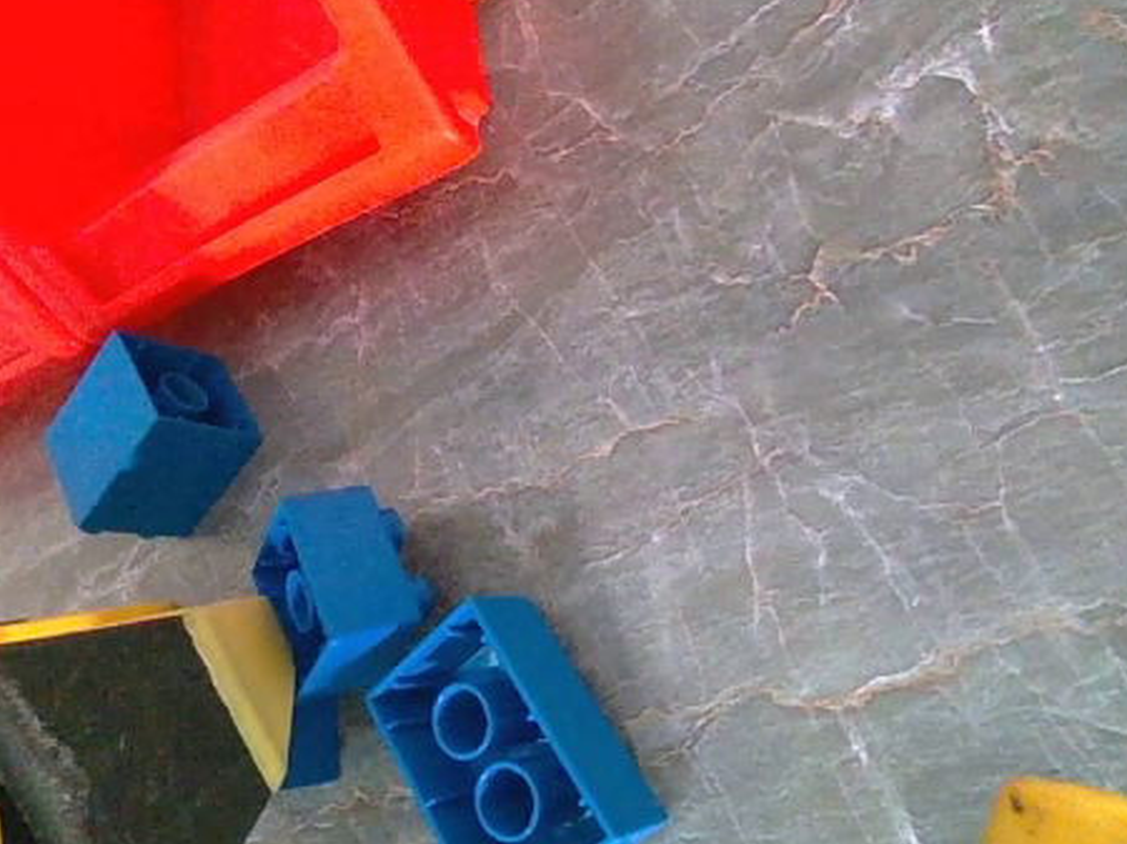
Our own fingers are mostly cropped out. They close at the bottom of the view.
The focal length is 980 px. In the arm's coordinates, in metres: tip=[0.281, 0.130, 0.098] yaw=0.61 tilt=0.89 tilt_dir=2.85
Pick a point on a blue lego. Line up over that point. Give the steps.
Blue lego: at (354, 609)
Going straight down, the gripper lands at: (806, 755)
Offset right in the picture ≈ -0.070 m
Offset up in the picture ≈ 0.025 m
Picture right, in the arm's axes = (cos(yaw), sin(yaw)) = (cos(0.61), sin(0.61)) = (0.820, 0.573)
Picture up, in the arm's axes = (-sin(yaw), cos(yaw)) = (-0.573, 0.820)
Move = offset right × picture right + offset up × picture up = -0.070 × (0.820, 0.573) + 0.025 × (-0.573, 0.820) = (-0.072, -0.020) m
Target = tip + move = (0.281, 0.130) + (-0.072, -0.020) = (0.209, 0.110) m
Length of the move = √((-0.072)² + (-0.020)²) = 0.075 m
Lined up already (within 0.02 m)? 0.075 ≥ 0.02, so no
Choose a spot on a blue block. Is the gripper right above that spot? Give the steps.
Blue block: at (537, 797)
Going straight down, the gripper lands at: (806, 755)
Offset right in the picture ≈ -0.037 m
Offset up in the picture ≈ -0.007 m
Picture right, in the arm's axes = (cos(yaw), sin(yaw)) = (cos(0.61), sin(0.61)) = (0.820, 0.573)
Picture up, in the arm's axes = (-sin(yaw), cos(yaw)) = (-0.573, 0.820)
Move = offset right × picture right + offset up × picture up = -0.037 × (0.820, 0.573) + (-0.007) × (-0.573, 0.820) = (-0.026, -0.027) m
Target = tip + move = (0.281, 0.130) + (-0.026, -0.027) = (0.255, 0.103) m
Length of the move = √((-0.026)² + (-0.027)²) = 0.037 m
Lined up (within 0.02 m)? 0.037 ≥ 0.02, so no
